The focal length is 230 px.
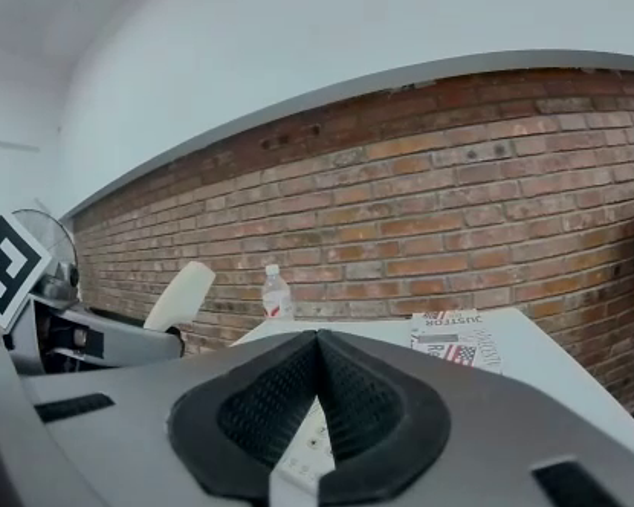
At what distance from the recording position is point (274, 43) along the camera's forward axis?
53.0 centimetres

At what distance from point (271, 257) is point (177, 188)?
1.926 feet

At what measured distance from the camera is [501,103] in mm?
477

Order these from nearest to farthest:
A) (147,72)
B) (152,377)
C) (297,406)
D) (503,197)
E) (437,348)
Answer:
(152,377), (297,406), (437,348), (503,197), (147,72)

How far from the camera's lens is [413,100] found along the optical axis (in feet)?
1.862

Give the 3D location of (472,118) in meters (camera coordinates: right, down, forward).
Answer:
(0.455, -0.376, 0.519)

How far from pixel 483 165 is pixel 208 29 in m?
1.080

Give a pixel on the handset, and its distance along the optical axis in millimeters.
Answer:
(177, 293), 192 millimeters

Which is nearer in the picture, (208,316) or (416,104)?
(416,104)

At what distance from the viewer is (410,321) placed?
25.86 inches

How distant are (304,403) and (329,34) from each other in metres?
0.782

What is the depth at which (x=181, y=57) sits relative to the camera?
0.642 metres

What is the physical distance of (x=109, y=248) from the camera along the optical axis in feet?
4.208

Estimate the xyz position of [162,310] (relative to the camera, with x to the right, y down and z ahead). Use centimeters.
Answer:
(-13.6, 5.4, 18.4)

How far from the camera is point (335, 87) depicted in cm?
52.7

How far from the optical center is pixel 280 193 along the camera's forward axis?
0.762 metres

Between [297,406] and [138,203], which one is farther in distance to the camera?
[138,203]

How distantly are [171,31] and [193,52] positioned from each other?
0.845 feet
